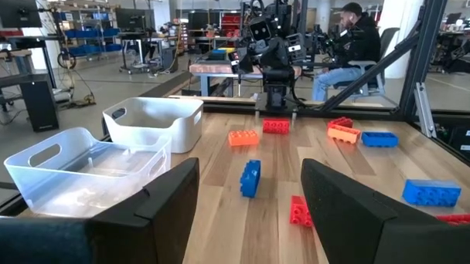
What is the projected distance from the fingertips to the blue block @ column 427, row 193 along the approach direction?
20.4 centimeters
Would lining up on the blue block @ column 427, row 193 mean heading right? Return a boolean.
True
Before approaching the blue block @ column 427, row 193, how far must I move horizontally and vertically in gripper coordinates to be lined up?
26.7 centimeters to the right / 15.4 centimeters down
